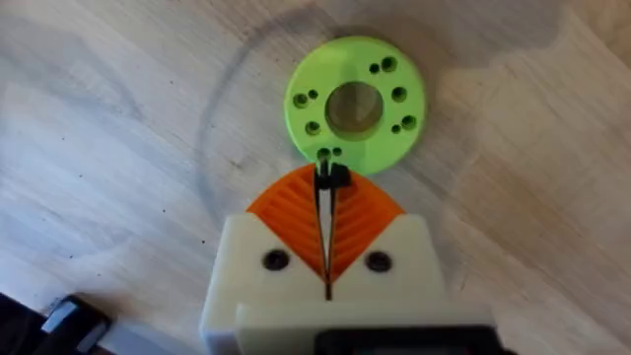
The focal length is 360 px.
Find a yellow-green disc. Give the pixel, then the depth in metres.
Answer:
(354, 104), 0.243 metres

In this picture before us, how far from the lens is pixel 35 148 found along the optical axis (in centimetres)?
26.7

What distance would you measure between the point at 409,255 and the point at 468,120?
13.9 centimetres

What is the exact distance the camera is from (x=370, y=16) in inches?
8.98

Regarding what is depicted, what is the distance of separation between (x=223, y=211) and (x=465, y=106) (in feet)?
0.628

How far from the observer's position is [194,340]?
321 mm

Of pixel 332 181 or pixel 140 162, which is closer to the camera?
pixel 332 181

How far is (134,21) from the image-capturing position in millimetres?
235

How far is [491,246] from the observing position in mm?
277

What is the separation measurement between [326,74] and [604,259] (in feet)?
0.834

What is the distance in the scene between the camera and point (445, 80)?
9.41 inches

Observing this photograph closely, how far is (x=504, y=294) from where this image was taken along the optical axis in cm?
29.0

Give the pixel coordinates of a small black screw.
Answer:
(330, 177)

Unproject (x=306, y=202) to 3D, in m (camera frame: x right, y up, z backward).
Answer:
(-0.006, -0.014, -0.172)

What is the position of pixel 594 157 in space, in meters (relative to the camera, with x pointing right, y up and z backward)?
(0.191, 0.011, -0.251)

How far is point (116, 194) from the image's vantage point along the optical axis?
27.6cm

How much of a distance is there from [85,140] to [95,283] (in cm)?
12.7

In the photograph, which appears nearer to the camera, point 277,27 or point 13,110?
point 277,27

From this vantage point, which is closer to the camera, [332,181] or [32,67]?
[332,181]
